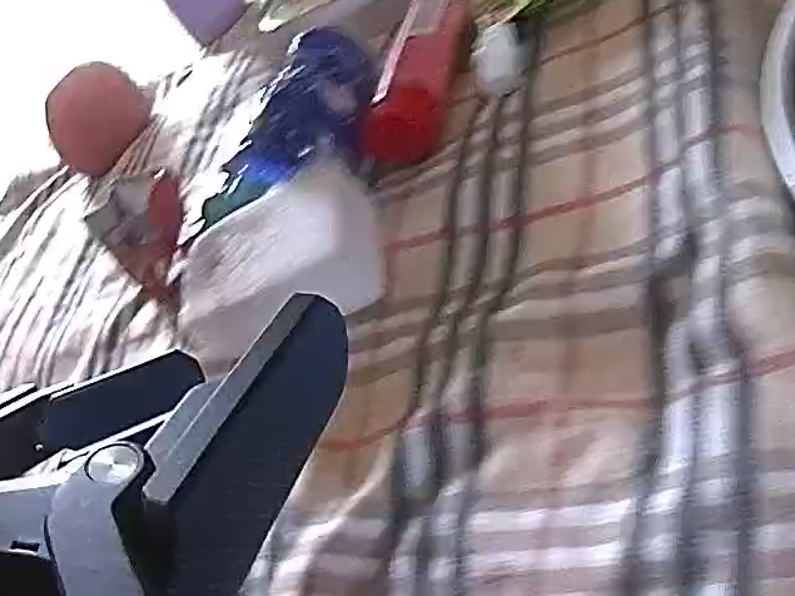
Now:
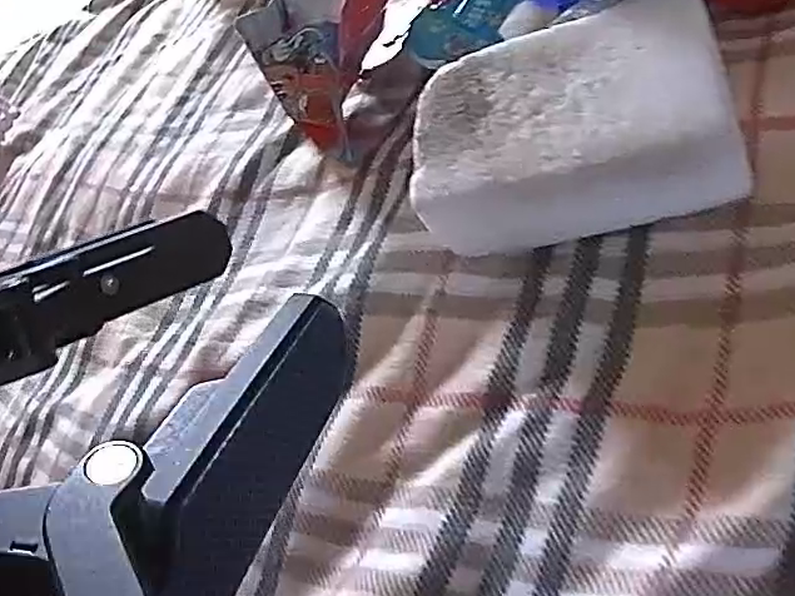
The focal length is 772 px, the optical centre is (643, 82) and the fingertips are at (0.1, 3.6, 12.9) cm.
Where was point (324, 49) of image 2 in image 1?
[144, 233]
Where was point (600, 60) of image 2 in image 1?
[279, 219]
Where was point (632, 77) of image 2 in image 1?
[293, 228]
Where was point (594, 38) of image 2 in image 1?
[277, 205]
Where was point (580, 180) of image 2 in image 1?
[263, 299]
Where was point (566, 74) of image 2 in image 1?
[262, 230]
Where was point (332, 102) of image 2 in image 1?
[158, 270]
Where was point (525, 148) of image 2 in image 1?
[236, 283]
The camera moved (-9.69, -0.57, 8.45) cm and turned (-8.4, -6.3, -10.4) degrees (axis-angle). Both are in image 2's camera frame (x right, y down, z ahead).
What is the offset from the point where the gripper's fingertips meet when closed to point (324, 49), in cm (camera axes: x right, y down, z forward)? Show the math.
Same point in image 1: (144, 233)
Lens distortion: too large to triangulate
Depth ≈ 24.6 cm
Right of the camera ≈ -10.8 cm
Down from the camera ≈ -1.1 cm
Offset = (right, down, depth) - fingertips = (-10.8, -1.1, 24.6) - (0.1, 3.6, 12.9) = (-10.9, -4.7, 11.7) cm
Would the fingertips close on that exact spot? no
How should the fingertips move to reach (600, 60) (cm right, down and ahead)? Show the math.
Same point in image 1: (279, 219)
Lens distortion: too large to triangulate
Depth ≈ 19.1 cm
Right of the camera = (x - centre x) · depth / focal length = (600 - 643) · 19.1 / 772 = -1.1 cm
Down from the camera = (y - centre y) · depth / focal length = (60 - 82) · 19.1 / 772 = -0.5 cm
Offset = (right, down, depth) - fingertips = (-1.1, -0.5, 19.1) - (0.1, 3.6, 12.9) = (-1.2, -4.1, 6.2) cm
Would the fingertips close on that exact spot? no
